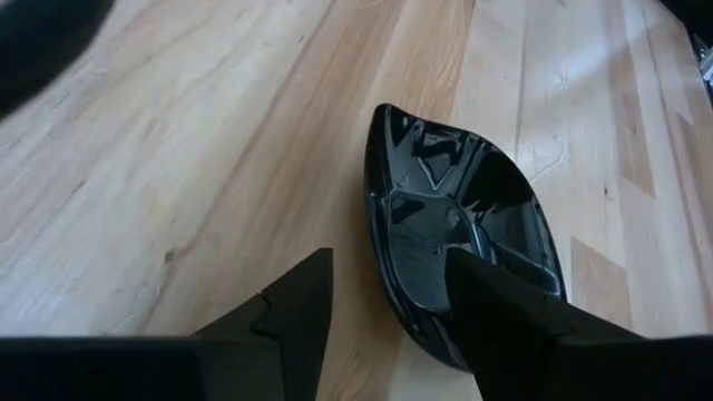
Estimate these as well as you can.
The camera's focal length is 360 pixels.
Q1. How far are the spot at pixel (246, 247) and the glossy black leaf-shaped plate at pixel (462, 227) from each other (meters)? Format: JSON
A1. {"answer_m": 0.075}

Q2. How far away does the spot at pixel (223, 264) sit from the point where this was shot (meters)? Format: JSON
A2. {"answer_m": 0.108}

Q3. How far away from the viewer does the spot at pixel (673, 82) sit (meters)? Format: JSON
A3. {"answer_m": 0.366}

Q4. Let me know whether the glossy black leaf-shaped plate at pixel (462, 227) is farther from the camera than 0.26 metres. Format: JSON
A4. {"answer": false}

